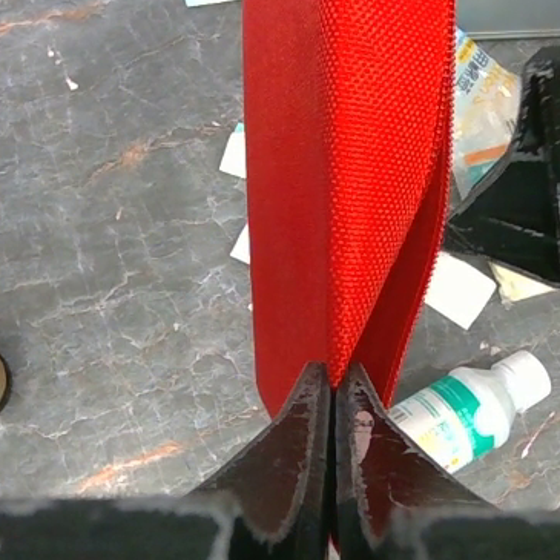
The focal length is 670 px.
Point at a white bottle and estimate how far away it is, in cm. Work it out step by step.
Location: (456, 416)
Opposite edges: (453, 370), (498, 445)
Size in pixels = √((498 − 453)² + (445 − 370)²) = 87 px
True size ≈ 4.4 cm
Depth = focal length × true size ÷ size in pixels = 670 × 4.4 ÷ 87 = 33.9 cm
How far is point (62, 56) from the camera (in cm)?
38.9
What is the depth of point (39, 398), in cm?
33.9
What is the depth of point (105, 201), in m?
0.371
